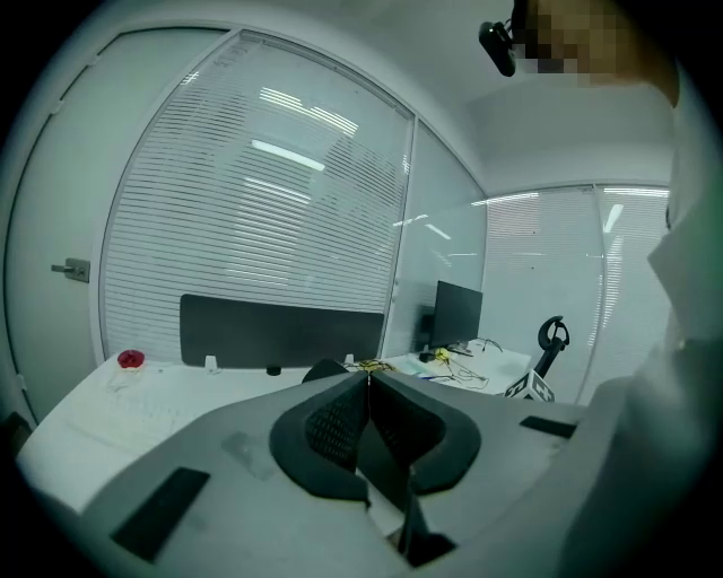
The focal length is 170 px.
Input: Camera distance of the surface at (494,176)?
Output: 139.1 cm.
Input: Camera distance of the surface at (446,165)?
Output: 107.7 cm.
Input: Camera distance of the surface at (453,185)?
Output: 113.4 cm.
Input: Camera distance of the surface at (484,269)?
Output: 152.3 cm.
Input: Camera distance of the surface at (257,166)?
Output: 47.4 cm.
